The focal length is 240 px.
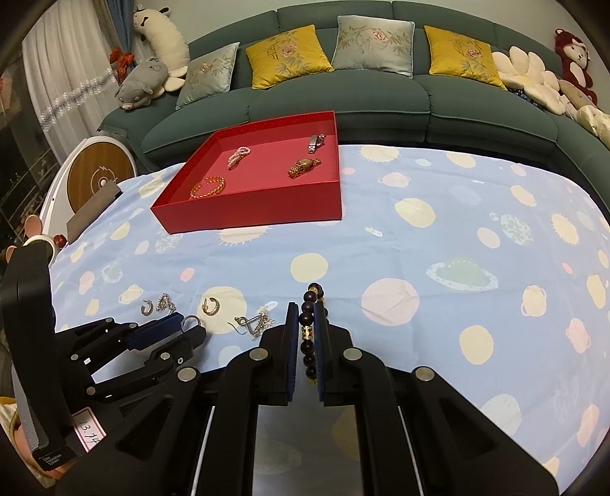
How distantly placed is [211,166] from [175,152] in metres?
0.819

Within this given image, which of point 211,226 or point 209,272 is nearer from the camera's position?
point 209,272

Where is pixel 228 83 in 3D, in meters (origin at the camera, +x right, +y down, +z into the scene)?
(-0.428, -0.915, 1.029)

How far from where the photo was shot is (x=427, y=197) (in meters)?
0.250

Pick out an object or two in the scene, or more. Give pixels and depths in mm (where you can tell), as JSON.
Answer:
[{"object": "light blue planet-print cloth", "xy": [439, 237], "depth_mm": 211}, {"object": "green sofa", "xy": [381, 95], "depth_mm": 684}, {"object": "dark bead bracelet", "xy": [307, 336]}]

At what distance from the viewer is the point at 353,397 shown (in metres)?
0.066

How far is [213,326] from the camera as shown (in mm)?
192

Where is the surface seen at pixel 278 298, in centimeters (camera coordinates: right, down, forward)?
(-2.3, 4.4, 20.1)

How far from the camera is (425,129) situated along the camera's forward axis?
73.7 centimetres

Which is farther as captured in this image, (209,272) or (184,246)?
(184,246)

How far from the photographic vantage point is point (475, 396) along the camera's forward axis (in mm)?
111

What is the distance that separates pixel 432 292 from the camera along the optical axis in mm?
176

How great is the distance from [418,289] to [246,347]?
0.152m

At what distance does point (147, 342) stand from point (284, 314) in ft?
0.394

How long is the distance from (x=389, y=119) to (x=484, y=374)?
0.838 metres

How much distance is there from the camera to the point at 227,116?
2.767 feet

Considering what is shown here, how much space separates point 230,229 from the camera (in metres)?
0.272

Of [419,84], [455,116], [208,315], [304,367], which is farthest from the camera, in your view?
[419,84]
